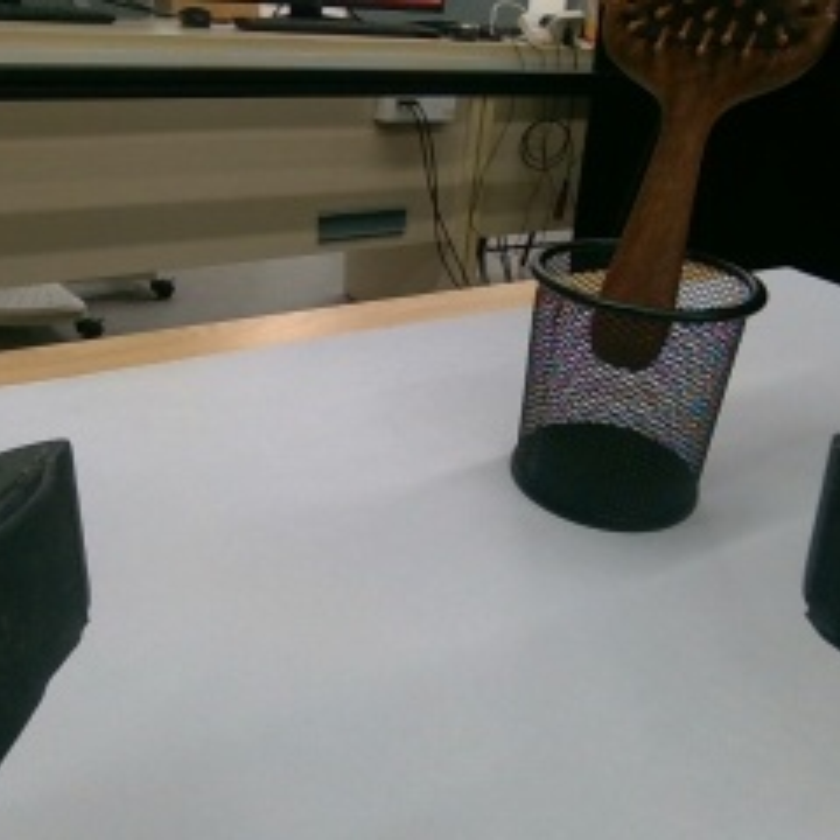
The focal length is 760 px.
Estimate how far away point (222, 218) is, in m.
1.471
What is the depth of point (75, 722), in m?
0.218
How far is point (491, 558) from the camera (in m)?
0.293
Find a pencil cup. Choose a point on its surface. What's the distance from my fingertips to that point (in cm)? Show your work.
Where the fingertips would meet: pixel (429, 470), depth ≈ 11.4 cm
Pencil cup: pixel (617, 421), depth ≈ 29.3 cm
Ahead = object depth − fingertip depth = 29.3 − 11.4 = 17.9 cm
Right of the fingertips ≈ 8.8 cm
Down from the fingertips ≈ -0.7 cm
Distance = √(ahead² + right² + down²) = √(17.9² + 8.8² + (-0.7)²) = 20.0 cm
